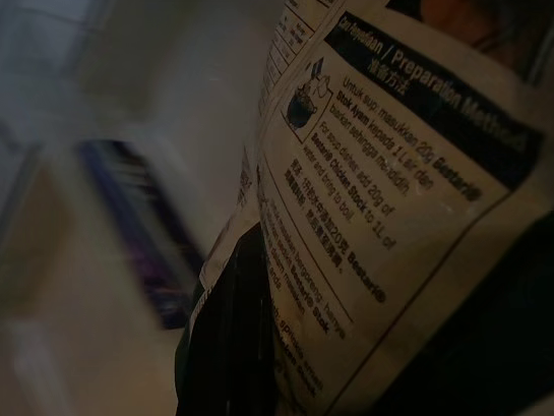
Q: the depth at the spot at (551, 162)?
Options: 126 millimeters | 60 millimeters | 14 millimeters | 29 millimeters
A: 60 millimeters
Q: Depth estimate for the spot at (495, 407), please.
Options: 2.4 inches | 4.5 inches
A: 2.4 inches
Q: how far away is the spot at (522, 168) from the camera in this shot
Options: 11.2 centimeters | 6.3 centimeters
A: 6.3 centimeters
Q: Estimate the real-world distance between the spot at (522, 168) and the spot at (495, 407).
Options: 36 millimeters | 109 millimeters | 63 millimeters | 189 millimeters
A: 36 millimeters
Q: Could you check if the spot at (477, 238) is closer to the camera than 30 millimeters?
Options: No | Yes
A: No
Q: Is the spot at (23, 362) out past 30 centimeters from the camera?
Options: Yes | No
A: Yes
